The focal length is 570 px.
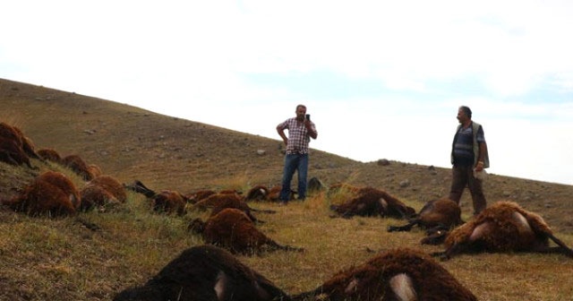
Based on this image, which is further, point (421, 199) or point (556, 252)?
point (421, 199)

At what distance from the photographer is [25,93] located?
108ft

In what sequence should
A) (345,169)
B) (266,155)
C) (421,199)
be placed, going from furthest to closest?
(266,155) → (345,169) → (421,199)

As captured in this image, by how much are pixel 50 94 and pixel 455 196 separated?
29.7 m

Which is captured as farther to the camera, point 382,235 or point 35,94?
point 35,94

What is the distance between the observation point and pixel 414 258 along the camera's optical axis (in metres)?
3.43

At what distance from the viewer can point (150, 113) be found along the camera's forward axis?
32938 mm

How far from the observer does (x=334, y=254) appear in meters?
5.88

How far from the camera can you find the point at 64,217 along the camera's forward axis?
534 centimetres

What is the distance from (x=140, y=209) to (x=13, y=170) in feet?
5.81

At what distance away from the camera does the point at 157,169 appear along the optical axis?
820 inches

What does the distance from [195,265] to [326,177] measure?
14.7 metres

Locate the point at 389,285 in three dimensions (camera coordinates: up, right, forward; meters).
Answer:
(-0.78, 0.60, 3.33)

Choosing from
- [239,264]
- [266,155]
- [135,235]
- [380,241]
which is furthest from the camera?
[266,155]

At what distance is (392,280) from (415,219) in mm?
4730

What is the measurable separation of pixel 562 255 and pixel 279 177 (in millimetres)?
12376

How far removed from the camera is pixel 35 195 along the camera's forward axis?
5.29 metres

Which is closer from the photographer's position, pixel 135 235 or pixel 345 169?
pixel 135 235

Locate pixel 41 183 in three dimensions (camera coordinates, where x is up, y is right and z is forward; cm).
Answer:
(-32, -238, 555)

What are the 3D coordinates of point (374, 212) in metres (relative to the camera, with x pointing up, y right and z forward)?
(-1.01, 1.43, 9.27)

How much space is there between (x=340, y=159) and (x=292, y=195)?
500 inches

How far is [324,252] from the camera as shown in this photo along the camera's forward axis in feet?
19.6

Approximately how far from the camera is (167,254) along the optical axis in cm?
496
